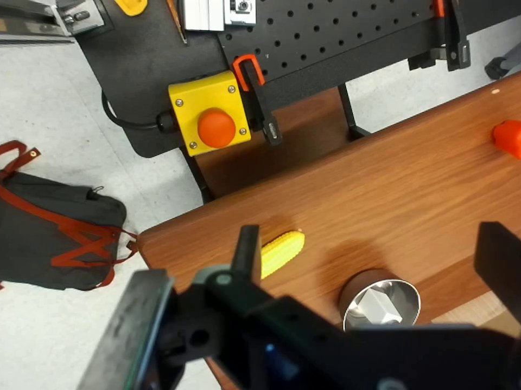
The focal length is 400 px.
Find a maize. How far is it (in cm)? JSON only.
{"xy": [281, 253], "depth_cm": 51.4}
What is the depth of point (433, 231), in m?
0.627
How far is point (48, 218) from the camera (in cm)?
105.4
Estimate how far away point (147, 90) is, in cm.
45.5
